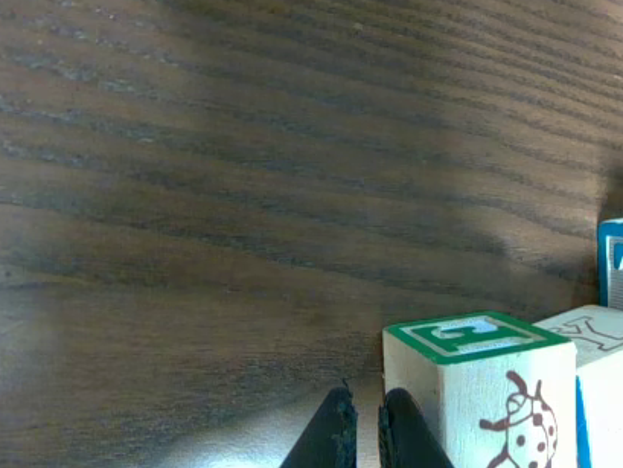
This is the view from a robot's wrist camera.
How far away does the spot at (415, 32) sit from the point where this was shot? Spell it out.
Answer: one hundred ten millimetres
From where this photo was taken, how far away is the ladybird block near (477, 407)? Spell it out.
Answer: eighty-three millimetres
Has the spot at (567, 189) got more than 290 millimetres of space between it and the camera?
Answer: no
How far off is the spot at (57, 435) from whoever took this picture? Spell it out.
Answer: ninety-nine millimetres
